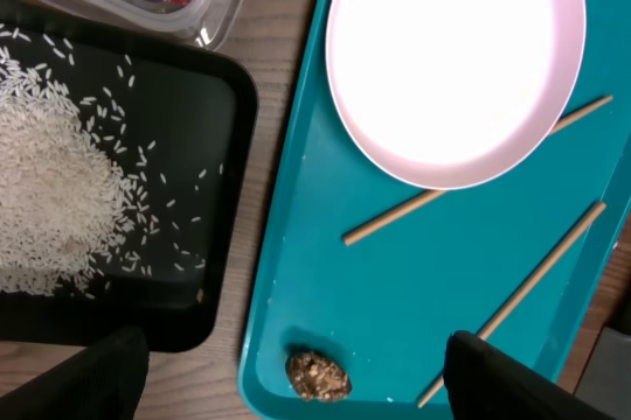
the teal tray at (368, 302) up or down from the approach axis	down
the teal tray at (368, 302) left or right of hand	right
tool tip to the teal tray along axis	175 mm
